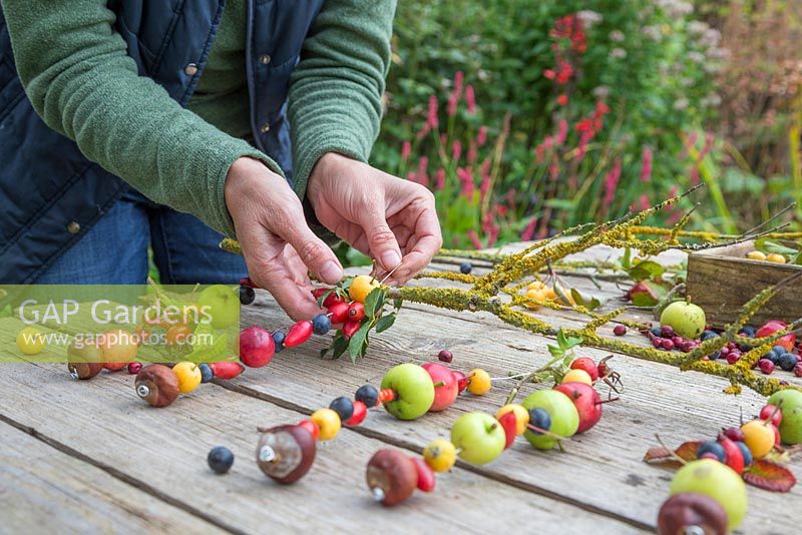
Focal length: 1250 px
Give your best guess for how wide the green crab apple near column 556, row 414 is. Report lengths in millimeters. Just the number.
40
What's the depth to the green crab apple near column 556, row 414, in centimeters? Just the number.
84.0
